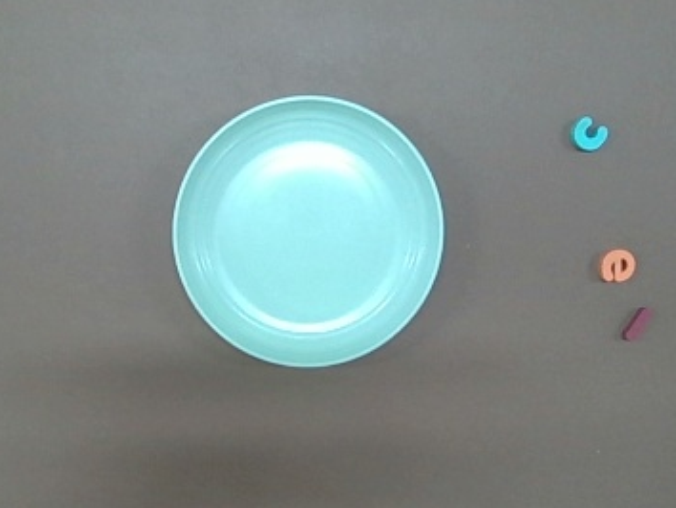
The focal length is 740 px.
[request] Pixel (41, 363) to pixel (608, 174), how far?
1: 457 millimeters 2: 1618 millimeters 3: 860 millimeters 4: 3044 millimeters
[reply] 1
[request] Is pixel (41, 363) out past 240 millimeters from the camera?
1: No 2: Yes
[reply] 2
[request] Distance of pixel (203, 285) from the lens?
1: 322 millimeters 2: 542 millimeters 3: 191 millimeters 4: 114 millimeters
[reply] 2
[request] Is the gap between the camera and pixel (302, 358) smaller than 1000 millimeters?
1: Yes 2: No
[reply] 1
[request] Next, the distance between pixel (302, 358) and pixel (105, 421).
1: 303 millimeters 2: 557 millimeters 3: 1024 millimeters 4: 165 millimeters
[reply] 4
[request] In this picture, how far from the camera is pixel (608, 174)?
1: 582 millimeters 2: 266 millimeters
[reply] 1
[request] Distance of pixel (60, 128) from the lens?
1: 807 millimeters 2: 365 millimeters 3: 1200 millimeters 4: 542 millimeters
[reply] 4
